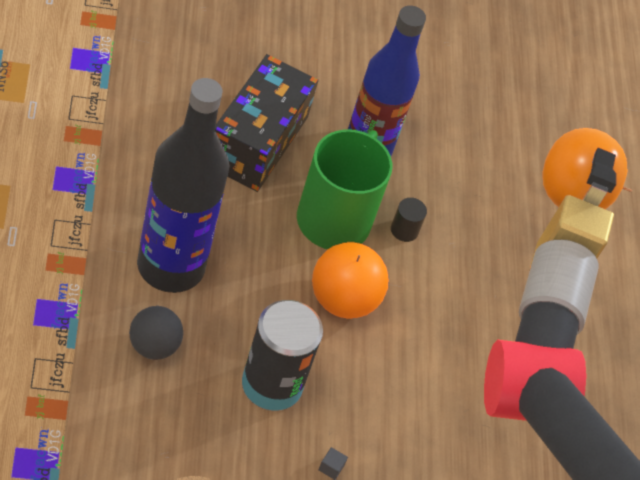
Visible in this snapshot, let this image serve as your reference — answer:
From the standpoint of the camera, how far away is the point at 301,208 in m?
1.891

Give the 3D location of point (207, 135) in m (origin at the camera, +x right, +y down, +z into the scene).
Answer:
(-0.110, -0.102, 1.642)

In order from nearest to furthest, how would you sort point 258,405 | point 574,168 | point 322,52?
point 574,168 < point 258,405 < point 322,52

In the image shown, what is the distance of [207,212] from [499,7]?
0.632 metres

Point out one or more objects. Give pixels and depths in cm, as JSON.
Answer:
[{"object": "block", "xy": [333, 463], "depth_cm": 172.1}, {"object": "ball", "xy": [156, 332], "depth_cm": 173.3}]

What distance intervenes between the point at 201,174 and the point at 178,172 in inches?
0.90

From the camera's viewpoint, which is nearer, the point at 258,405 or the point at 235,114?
the point at 258,405

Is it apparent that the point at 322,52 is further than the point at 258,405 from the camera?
Yes

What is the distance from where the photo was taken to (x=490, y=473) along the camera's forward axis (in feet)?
5.815

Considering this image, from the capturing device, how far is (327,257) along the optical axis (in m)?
1.813

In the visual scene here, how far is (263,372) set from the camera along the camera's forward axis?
1.710 metres

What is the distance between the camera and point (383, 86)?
1866 millimetres

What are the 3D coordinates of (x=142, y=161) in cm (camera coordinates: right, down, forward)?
(-20.3, -9.0, 192.1)

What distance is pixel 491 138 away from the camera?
2.039m

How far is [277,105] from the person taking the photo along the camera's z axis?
1.912 m

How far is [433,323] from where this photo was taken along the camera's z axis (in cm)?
186.8

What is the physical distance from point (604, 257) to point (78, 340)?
2.055ft

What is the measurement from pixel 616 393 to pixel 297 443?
1.220ft
